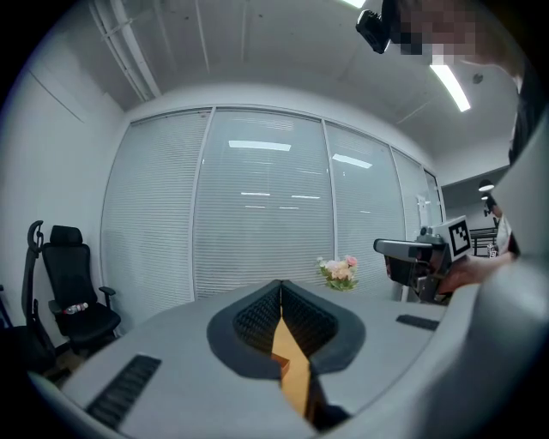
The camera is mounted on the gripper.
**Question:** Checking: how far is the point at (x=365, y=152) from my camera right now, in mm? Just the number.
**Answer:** 1217

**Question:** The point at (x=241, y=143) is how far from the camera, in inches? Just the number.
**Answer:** 38.3

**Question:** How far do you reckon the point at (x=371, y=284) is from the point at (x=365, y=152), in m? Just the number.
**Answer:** 1.431

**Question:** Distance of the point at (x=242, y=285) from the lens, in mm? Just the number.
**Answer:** 847

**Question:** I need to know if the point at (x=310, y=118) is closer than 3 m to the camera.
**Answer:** yes

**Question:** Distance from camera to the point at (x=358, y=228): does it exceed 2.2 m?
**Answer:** no

